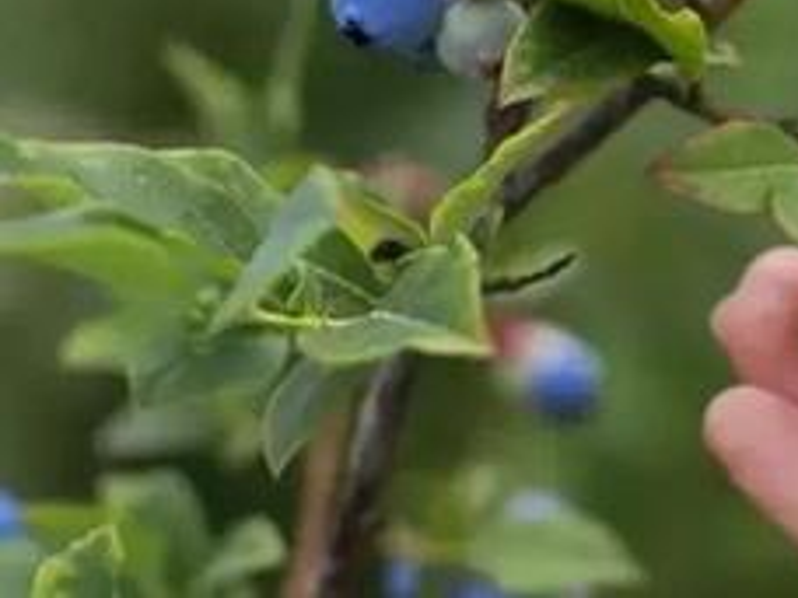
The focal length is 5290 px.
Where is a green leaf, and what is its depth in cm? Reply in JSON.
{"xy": [414, 312], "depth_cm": 74.7}
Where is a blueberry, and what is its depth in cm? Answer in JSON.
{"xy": [386, 5], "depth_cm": 78.9}
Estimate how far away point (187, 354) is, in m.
0.816
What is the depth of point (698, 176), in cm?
78.7
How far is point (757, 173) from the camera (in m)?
0.789
